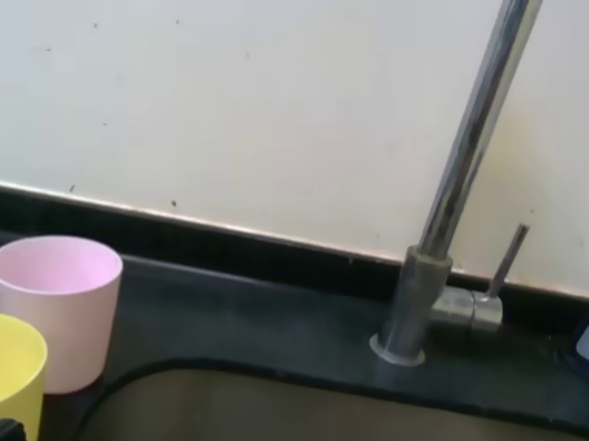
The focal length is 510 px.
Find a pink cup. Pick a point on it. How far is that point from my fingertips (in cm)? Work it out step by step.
Where the fingertips would meet: pixel (273, 437), depth ≈ 9.9 cm
Pink cup: pixel (53, 272), depth ≈ 33.3 cm
Forward = object depth - fingertip depth = 33.3 - 9.9 = 23.4 cm
Right of the fingertips ≈ -14.5 cm
Down from the fingertips ≈ -3.7 cm
Total distance = √(forward² + right² + down²) = √(23.4² + (-14.5)² + (-3.7)²) = 27.8 cm
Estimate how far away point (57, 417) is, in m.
0.306
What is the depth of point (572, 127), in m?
0.464
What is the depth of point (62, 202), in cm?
49.1
